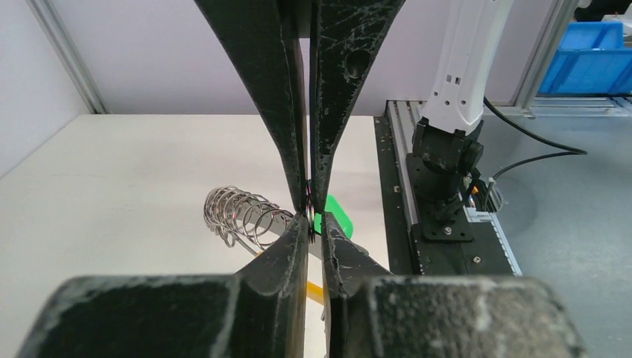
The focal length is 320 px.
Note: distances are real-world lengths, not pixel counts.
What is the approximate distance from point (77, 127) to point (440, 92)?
0.773m

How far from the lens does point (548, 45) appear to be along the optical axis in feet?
2.069

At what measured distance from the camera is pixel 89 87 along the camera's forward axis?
76.3 cm

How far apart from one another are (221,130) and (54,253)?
14.24 inches

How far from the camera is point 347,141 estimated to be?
0.649m

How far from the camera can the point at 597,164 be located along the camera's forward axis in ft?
1.878

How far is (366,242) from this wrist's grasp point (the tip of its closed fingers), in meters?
0.329

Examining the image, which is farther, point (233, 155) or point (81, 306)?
point (233, 155)

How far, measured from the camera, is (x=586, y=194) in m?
0.517

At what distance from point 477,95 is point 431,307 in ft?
1.294

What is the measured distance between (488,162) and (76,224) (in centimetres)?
70.8

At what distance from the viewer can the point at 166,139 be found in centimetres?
67.8

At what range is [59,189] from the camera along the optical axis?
568 mm

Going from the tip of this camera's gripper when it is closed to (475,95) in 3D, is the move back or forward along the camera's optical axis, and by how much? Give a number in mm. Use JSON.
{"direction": "forward", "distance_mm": 217}

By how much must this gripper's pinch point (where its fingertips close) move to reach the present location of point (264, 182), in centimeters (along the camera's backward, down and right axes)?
(-41.6, -1.6, -9.3)

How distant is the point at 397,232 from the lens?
480 millimetres

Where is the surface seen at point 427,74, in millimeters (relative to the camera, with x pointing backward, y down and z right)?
(-713, -237, 242)

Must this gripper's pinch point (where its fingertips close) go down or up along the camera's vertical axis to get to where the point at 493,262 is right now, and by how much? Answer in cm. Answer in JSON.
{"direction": "down", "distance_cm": 9.0}

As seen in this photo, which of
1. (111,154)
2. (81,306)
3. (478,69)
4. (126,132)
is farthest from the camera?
(126,132)

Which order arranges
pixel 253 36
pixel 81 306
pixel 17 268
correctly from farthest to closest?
pixel 17 268, pixel 253 36, pixel 81 306

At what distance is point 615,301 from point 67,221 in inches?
30.43

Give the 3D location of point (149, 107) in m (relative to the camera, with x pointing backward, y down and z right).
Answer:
(-0.809, -0.187, -0.428)

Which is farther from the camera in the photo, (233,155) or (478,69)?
(233,155)

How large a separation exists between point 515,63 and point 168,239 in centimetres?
74.9

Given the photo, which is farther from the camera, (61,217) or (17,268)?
(61,217)

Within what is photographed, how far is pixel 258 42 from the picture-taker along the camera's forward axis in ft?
0.286

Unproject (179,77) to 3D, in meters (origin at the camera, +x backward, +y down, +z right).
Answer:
(-0.752, -0.244, -0.328)
